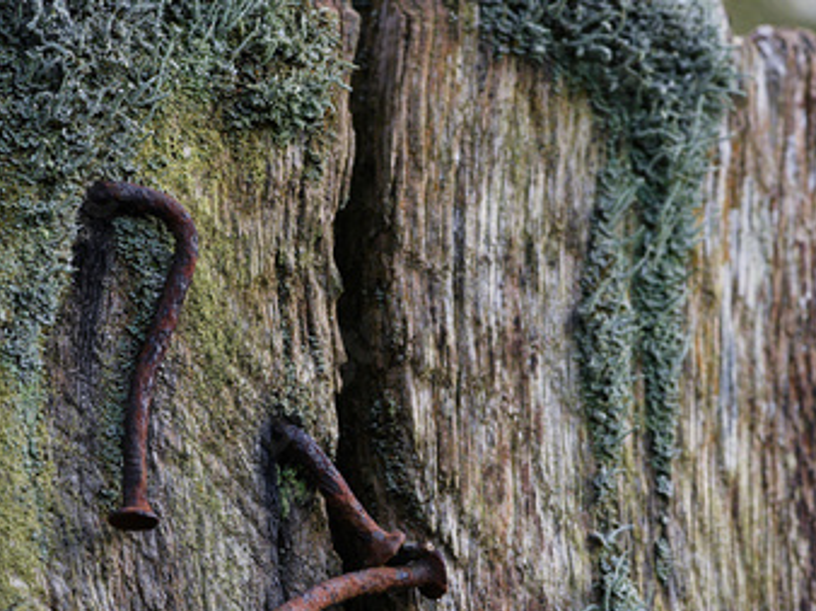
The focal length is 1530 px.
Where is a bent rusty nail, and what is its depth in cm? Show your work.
Position in the image: (155, 336)
Edges: (138, 527), (150, 189)
Size in the image = √((150 − 138)² + (527 − 189)²) = 338 px
True size ≈ 7.0 cm
Depth = focal length × true size ÷ size in the image = 1530 × 7.0 ÷ 338 = 31.7 cm
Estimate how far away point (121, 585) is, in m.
0.310
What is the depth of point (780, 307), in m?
0.403
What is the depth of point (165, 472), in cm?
31.9
